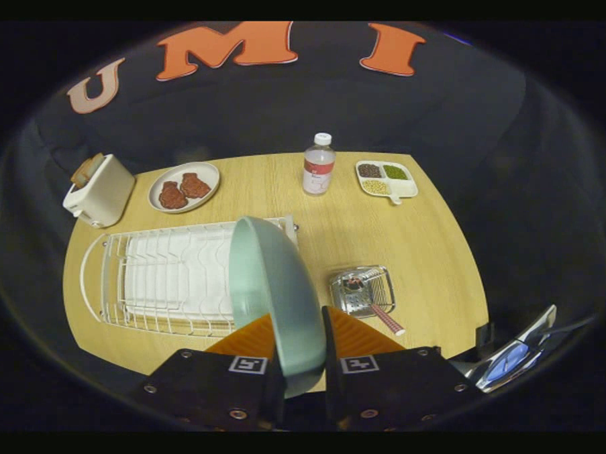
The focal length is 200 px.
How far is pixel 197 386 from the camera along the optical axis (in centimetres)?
5.1

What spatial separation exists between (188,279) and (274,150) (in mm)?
462

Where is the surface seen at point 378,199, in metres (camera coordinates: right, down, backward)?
(0.191, -0.075, -0.498)

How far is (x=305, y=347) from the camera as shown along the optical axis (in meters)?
0.085

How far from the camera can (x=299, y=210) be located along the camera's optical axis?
0.471 metres

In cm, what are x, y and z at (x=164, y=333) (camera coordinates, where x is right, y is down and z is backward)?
(-28.5, 20.4, -30.5)

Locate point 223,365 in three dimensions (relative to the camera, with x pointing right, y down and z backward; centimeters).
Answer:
(-3.4, 5.6, -6.6)

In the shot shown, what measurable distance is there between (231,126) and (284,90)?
191 mm

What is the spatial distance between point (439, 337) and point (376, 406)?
433mm

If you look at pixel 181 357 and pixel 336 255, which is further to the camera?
pixel 336 255

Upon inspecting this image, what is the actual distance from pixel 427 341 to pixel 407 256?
199 millimetres

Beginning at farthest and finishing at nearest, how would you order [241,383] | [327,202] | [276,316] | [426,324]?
1. [327,202]
2. [426,324]
3. [276,316]
4. [241,383]

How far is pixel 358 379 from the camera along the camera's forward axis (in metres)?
0.058

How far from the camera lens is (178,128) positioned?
1.709ft

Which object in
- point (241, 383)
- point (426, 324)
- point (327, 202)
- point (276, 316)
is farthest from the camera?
point (327, 202)

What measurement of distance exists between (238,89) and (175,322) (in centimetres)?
60.6

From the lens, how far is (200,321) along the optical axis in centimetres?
32.9

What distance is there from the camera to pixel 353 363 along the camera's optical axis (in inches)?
2.70

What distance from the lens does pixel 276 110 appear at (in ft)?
1.779

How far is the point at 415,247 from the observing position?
436 millimetres

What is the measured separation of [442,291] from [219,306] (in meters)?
0.492

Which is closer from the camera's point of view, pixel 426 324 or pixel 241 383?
pixel 241 383

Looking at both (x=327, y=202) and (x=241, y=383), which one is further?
(x=327, y=202)
